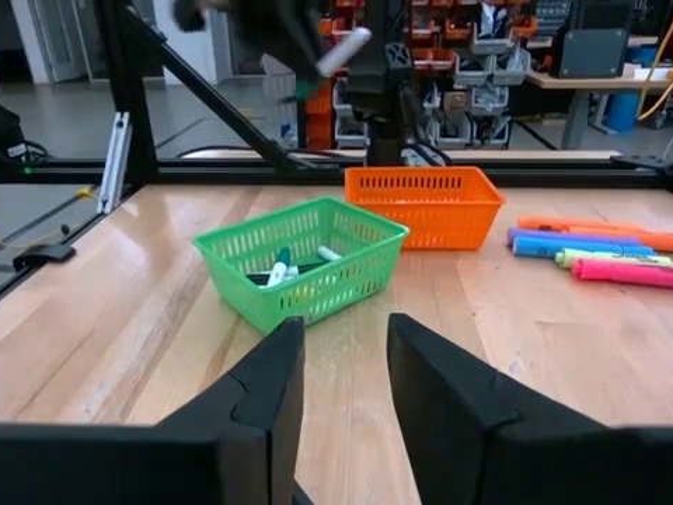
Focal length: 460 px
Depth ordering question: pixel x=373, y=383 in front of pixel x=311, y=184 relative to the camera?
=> yes
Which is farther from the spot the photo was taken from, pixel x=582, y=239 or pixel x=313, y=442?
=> Pixel x=582, y=239.
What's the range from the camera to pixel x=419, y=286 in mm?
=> It's about 410 millimetres away.
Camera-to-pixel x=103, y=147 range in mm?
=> It's about 3054 millimetres away.
